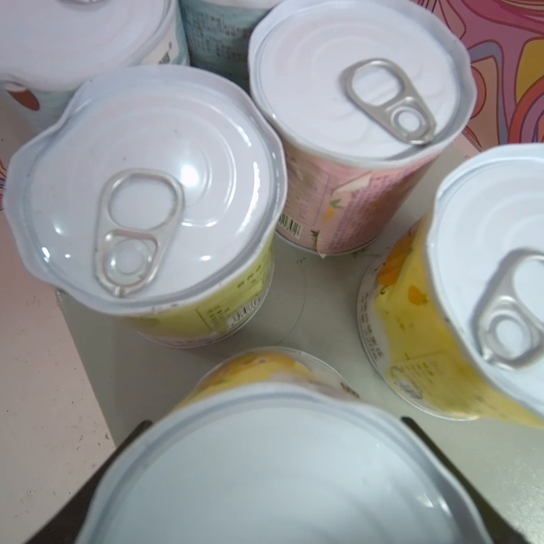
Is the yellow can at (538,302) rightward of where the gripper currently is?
yes
